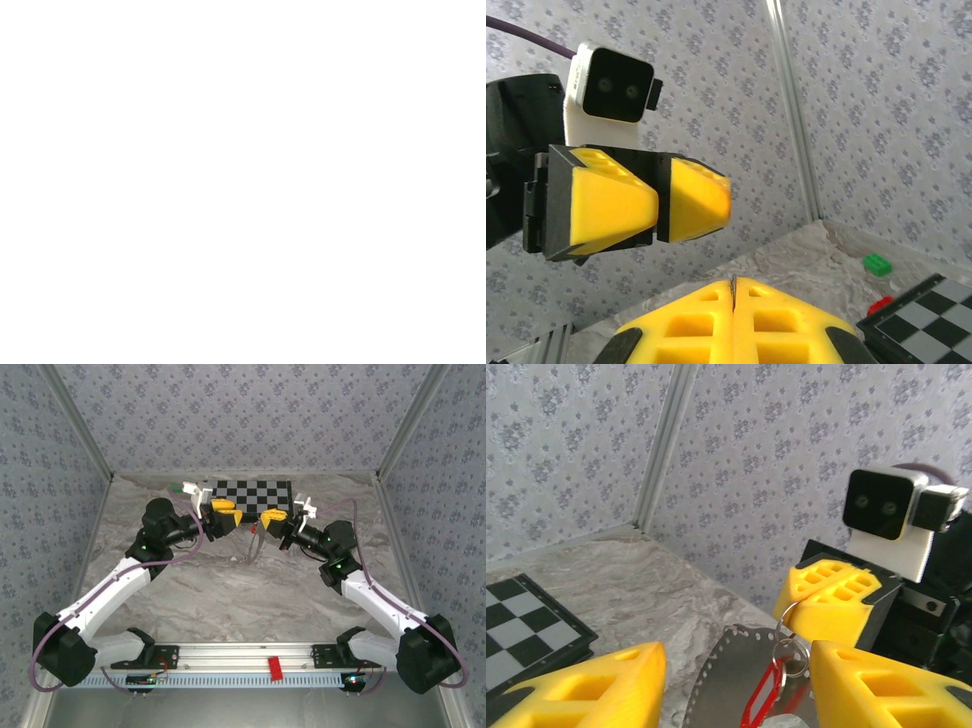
(1) In this picture, how far from the camera is the point at (873,521)? (Unit: cm) Return JSON.
Solution: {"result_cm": 19}
(2) camera to the point at (870,658) distance pls
(Unit: cm) Return JSON.
Solution: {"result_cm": 8}
(3) How much is the distance from the point at (834,412) to the point at (870,658)? (Unit: cm) Return JSON.
Solution: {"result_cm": 67}
